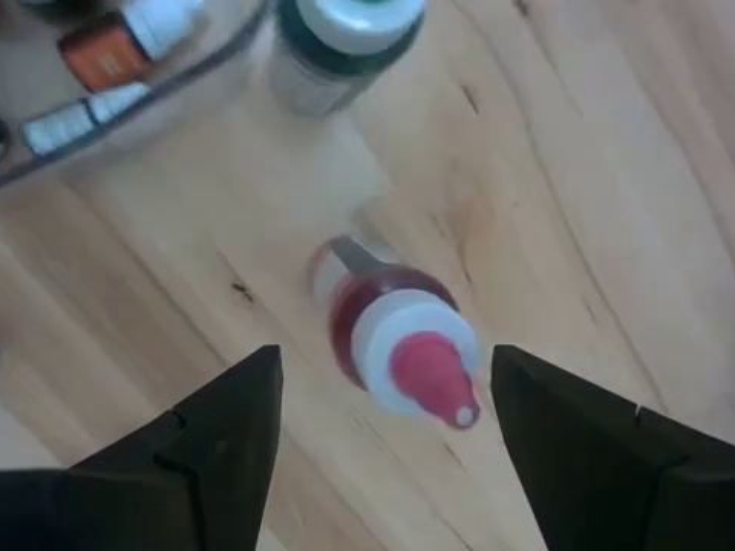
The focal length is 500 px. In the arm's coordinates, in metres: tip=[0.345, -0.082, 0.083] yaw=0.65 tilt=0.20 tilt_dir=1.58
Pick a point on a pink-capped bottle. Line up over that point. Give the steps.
Pink-capped bottle: at (400, 340)
Going straight down, the gripper lands at: (387, 361)
Gap right in the image ≈ 0.004 m
Gap up in the image ≈ 0.005 m
Image right, in the arm's axes = (cos(yaw), sin(yaw)) = (cos(0.65), sin(0.65)) = (0.796, 0.605)
Image up, in the arm's axes = (-sin(yaw), cos(yaw)) = (-0.605, 0.796)
Move = gap right × image right + gap up × image up = 0.004 × (0.796, 0.605) + 0.005 × (-0.605, 0.796) = (0.000, 0.006) m
Goal = tip + move = (0.345, -0.082) + (0.000, 0.006) = (0.345, -0.076) m
Distance to move = √(0.000² + 0.006²) = 0.006 m
Lined up to begin with (within 0.02 m)? 0.006 < 0.02, so yes
